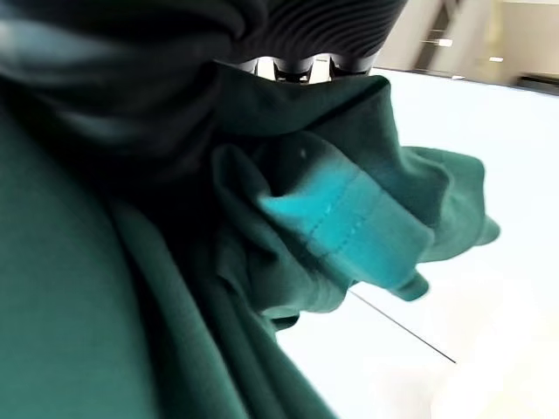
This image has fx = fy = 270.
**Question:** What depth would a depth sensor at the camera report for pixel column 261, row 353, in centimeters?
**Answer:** roughly 6.0 centimeters

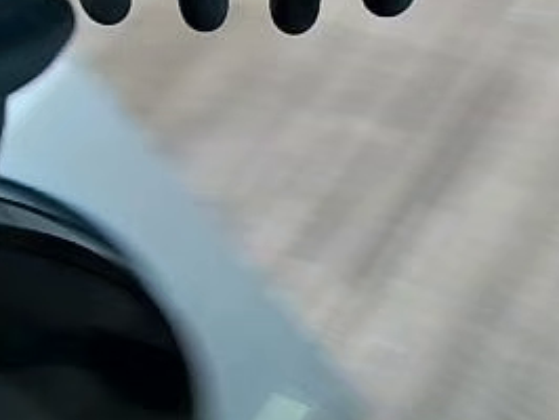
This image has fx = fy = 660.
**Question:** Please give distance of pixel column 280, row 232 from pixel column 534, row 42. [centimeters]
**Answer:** roughly 38.5 centimeters

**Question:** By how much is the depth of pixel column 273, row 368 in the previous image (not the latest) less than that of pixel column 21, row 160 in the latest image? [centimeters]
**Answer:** 23.1 centimeters

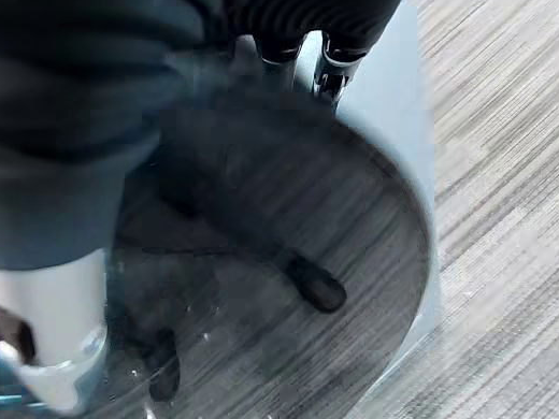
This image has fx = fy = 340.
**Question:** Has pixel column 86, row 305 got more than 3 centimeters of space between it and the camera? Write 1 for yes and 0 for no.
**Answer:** 1

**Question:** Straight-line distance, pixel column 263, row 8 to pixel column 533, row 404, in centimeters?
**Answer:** roughly 57.1 centimeters

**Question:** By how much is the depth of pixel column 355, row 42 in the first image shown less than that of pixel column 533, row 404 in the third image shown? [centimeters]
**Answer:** 37.8 centimeters

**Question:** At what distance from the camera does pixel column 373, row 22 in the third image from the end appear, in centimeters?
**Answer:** roughly 6.5 centimeters

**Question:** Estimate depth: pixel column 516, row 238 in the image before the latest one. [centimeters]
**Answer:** roughly 69.7 centimeters

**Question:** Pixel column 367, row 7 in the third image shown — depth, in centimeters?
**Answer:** roughly 8.8 centimeters

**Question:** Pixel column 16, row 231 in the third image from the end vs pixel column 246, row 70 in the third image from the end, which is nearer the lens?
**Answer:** pixel column 16, row 231 in the third image from the end

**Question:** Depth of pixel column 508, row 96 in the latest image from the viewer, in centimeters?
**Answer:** roughly 70.7 centimeters

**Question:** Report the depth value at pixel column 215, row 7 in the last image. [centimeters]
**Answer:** roughly 6.5 centimeters

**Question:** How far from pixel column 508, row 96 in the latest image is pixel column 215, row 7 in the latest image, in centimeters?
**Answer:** roughly 80.6 centimeters

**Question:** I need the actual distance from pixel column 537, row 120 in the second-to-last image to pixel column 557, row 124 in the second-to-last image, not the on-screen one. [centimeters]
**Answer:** roughly 2.2 centimeters

